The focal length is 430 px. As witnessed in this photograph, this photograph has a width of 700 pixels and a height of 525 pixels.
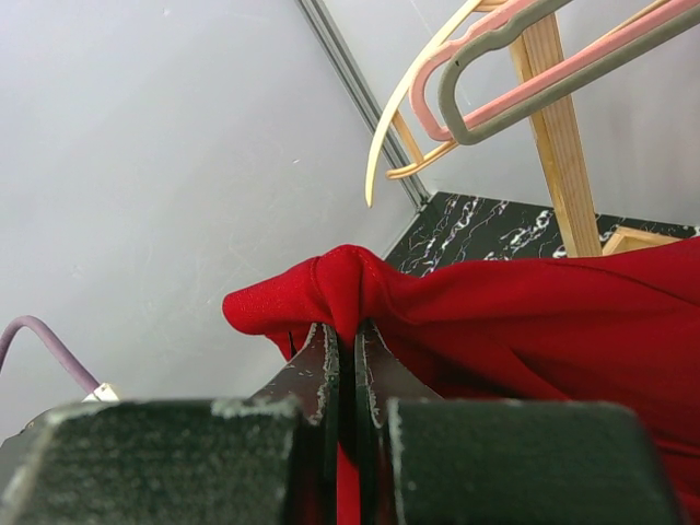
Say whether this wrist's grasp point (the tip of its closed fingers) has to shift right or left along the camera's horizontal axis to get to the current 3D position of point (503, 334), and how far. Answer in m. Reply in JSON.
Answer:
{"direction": "right", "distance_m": 0.060}

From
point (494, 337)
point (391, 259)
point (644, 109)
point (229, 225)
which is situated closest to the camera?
point (494, 337)

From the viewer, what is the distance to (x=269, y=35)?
2.367 feet

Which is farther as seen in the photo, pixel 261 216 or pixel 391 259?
pixel 391 259

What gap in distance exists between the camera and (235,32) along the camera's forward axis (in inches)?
27.04

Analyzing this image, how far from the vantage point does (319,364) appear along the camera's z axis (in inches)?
3.80

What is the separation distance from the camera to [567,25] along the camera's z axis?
51.3 cm

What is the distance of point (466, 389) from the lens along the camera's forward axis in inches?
6.52

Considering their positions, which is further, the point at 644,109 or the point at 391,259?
the point at 391,259

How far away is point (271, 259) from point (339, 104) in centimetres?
33.2

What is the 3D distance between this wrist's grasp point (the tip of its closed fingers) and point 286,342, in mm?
25

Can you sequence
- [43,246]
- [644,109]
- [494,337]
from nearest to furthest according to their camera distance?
[494,337]
[644,109]
[43,246]

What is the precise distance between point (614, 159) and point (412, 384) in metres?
0.677

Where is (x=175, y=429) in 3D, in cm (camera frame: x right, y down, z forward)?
(-1.4, 1.3, 3.3)

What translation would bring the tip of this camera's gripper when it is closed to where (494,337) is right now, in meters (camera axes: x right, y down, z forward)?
(0.057, 0.008, 0.018)

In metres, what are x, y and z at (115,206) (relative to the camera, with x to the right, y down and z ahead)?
(-0.361, -0.092, 0.642)

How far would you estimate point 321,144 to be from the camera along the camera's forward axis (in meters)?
0.834

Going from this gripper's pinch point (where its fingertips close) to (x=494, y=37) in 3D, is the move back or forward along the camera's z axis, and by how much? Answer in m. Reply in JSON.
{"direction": "forward", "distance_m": 0.116}

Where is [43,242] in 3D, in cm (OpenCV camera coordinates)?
(-43.9, -3.5, 59.8)

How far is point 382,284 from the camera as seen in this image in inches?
5.32

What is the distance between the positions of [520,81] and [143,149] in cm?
54.2

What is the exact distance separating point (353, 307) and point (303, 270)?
0.021m

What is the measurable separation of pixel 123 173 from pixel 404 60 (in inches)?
19.17

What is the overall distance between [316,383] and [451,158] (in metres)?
0.844

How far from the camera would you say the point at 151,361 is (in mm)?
734

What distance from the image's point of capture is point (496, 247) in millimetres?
797

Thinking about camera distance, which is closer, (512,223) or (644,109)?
(644,109)
